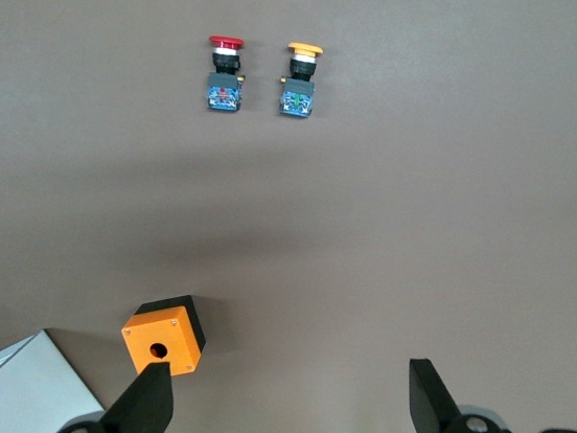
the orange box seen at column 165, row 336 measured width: 9 centimeters
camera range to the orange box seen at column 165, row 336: 49 centimeters
